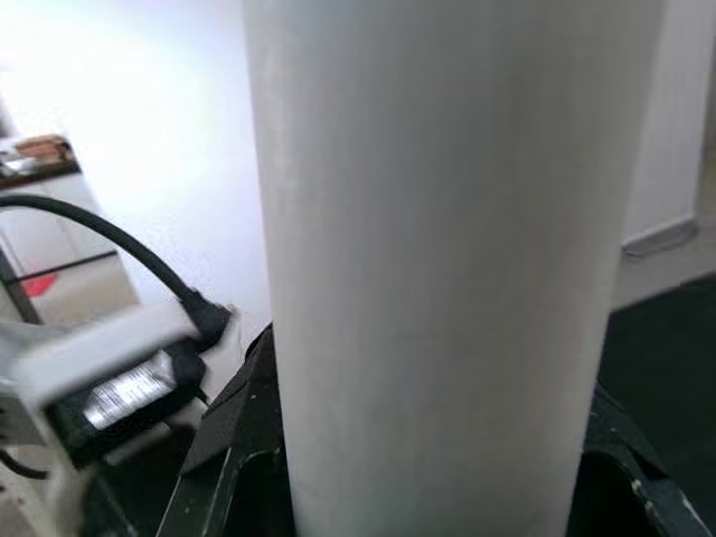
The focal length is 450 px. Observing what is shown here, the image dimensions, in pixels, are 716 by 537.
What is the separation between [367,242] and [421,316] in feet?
0.035

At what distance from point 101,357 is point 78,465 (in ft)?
0.103

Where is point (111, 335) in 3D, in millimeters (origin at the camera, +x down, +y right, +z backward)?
(21, -72, -130)

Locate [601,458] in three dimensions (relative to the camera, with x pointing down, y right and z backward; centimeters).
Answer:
(2.6, 3.2, -6.0)

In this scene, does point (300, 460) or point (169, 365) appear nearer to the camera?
point (300, 460)

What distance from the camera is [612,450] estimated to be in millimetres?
61

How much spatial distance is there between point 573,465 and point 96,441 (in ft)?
0.389

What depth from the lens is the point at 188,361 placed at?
12.9cm

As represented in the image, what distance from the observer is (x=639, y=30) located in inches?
1.81

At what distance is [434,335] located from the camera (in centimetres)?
5.3

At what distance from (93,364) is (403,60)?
0.401 ft

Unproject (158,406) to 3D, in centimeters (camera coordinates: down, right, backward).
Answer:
(4.0, -5.6, -12.5)

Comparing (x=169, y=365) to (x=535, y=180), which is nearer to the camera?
(x=535, y=180)

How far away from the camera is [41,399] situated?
0.121 metres

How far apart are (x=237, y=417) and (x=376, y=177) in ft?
0.132

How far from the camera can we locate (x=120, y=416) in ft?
0.396

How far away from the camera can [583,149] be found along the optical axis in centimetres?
4.8

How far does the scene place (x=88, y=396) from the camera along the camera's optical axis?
12.1 cm

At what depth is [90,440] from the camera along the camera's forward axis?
0.393ft

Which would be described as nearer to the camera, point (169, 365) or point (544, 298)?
point (544, 298)
